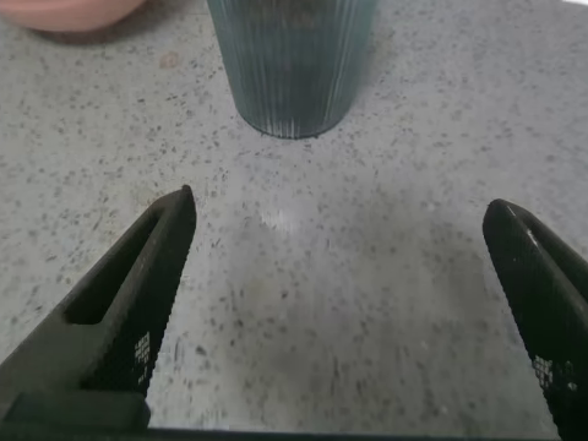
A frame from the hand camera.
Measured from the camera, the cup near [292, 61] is 18.1 centimetres away.
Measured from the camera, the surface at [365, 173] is 21.6 centimetres away.
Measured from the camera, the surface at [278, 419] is 15.8 centimetres away.
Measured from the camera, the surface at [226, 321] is 17.7 centimetres away.
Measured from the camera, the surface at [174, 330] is 17.5 centimetres away.
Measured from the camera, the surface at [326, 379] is 16.6 centimetres away.
